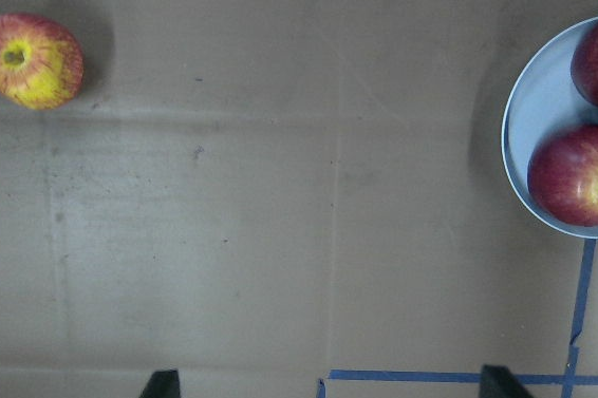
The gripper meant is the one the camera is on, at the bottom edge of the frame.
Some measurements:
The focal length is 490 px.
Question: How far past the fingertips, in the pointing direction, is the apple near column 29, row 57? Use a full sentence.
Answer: Along the gripper's pointing direction, the apple near column 29, row 57 lies ahead of the fingertips by 21 cm.

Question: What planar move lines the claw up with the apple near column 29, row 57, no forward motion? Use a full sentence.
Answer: The in-plane displacement between the gripper axis and the apple near column 29, row 57 amounts to 20 cm left and 14 cm up.

